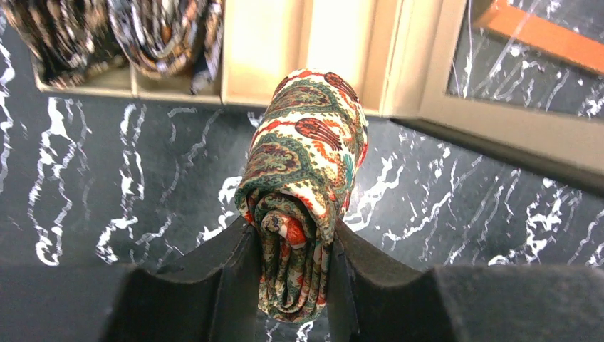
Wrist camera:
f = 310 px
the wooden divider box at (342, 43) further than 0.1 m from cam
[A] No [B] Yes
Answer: B
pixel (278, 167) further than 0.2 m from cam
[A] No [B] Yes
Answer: A
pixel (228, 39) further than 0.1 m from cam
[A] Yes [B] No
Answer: A
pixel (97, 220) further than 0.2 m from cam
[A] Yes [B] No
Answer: A
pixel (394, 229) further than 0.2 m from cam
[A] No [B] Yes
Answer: B
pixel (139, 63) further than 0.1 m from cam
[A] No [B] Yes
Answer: B
